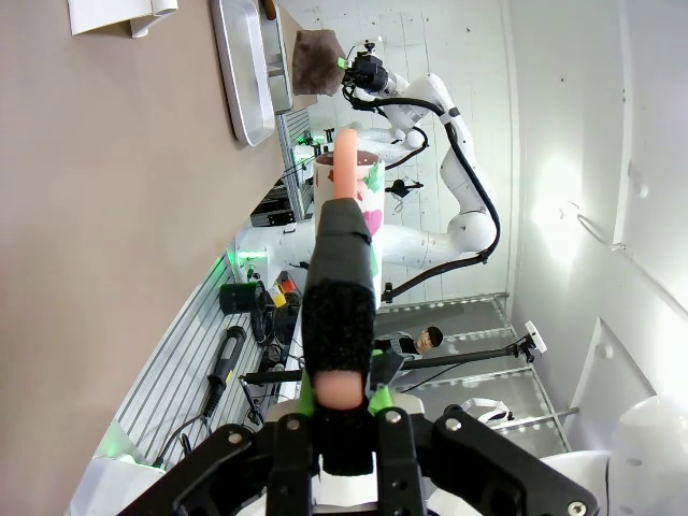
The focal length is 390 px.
**From this vantage point, how far off is the spot at pixel column 651, row 76?
[1] 1.483 m [2] 2.157 m [3] 1.020 m**
[1]

**What's the z-distance of the spot at pixel column 287, row 263 from the camera?
[1] 1.094 m [2] 3.185 m [3] 1.866 m**
[1]

**Estimate the camera's range to the spot at pixel column 601, row 371.
[1] 1.297 m [2] 2.498 m**
[2]

**Please determine how far apart the spot at pixel column 28, row 405 and the spot at pixel column 651, row 76 are.
[1] 5.961 m [2] 3.942 m [3] 2.607 m**
[3]

**Could you estimate how much farther the spot at pixel column 69, row 49 is from the camera than the spot at pixel column 345, row 276?
[1] 0.035 m [2] 0.057 m [3] 0.152 m [4] 0.093 m**
[3]

**Depth estimate for the spot at pixel column 28, row 405, please.
[1] 0.201 m [2] 0.139 m**
[1]

**So how far away from us is the spot at pixel column 599, row 270 in this picture?
[1] 2.491 m [2] 4.842 m**
[1]

**How far do you reckon the spot at pixel column 601, row 371 is from the spot at pixel column 69, row 49?
[1] 6.451 m [2] 1.660 m [3] 3.273 m**
[3]

